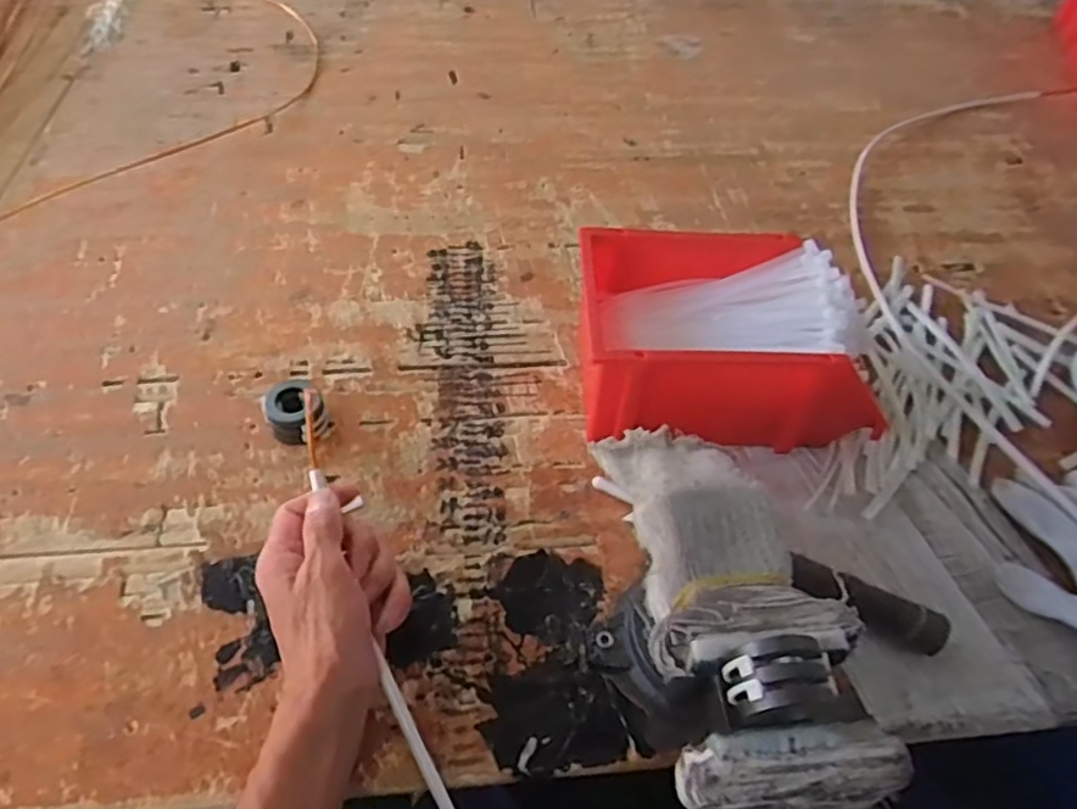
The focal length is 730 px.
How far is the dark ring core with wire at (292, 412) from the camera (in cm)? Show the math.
Edge pixels: (277, 383), (303, 444)
Actual size ≈ 5.3 cm
Size in pixels = sqrt((303 - 277)^2 + (444 - 383)^2) = 66 px
Distance from the camera = focal length * actual size / size in pixels = 730 * 5.3 / 66 = 58.6 cm
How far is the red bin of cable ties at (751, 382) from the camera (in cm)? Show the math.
Edge pixels: (585, 416), (885, 416)
Actual size ≈ 24.9 cm
Size in pixels = 885 - 585 = 300 px
Distance from the camera = focal length * actual size / size in pixels = 730 * 24.9 / 300 = 60.6 cm
